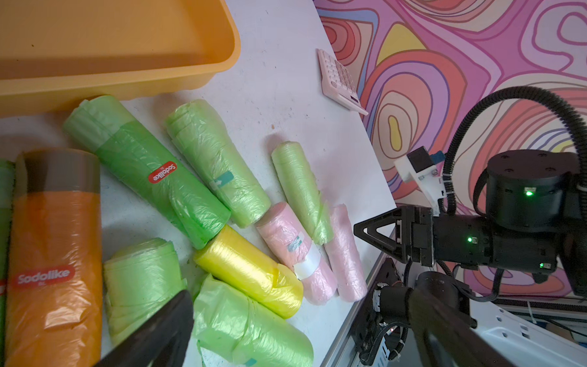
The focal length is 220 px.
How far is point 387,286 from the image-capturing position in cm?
42.0

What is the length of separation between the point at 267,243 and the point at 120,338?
0.494 ft

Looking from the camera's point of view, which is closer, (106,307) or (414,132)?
(106,307)

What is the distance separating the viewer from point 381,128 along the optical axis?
615 mm

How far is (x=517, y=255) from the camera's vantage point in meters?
0.237

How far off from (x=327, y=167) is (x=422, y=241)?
209 millimetres

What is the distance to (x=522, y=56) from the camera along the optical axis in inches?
15.82

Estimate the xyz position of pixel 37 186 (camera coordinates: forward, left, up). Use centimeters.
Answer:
(14.6, 16.5, -0.2)

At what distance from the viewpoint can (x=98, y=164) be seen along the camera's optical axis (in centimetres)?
17.6

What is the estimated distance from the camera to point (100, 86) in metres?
0.160

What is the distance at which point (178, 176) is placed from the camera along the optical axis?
8.02 inches

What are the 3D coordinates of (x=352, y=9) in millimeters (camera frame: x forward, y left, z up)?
(554, -154, 422)

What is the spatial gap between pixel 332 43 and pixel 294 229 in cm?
56.1

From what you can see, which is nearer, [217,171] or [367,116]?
[217,171]

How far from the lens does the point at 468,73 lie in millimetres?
457

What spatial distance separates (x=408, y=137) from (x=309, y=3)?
1.320 feet

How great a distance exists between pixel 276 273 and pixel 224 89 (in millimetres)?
237

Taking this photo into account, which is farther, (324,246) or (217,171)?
(324,246)

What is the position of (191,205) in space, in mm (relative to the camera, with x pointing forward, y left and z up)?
(206, 94, -19)

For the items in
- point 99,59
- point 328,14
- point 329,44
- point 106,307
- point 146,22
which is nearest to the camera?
point 106,307

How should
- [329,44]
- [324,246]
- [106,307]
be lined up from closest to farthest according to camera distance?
[106,307] → [324,246] → [329,44]

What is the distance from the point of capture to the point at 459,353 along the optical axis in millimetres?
63

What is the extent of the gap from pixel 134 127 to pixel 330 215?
0.271 metres
